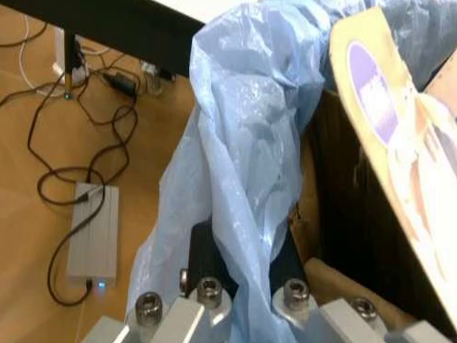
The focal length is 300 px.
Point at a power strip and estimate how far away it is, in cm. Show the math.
Position in the image: (93, 236)
Endpoints: (72, 231), (117, 234)
Size in pixels = sqrt((117 - 72)^2 + (234 - 231)^2) = 45 px
Actual size: about 12.9 cm
Distance from the camera = focal length * actual size / size in pixels = 300 * 12.9 / 45 = 86.0 cm
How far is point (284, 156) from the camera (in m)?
0.103
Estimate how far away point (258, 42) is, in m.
0.102
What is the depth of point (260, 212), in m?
0.103
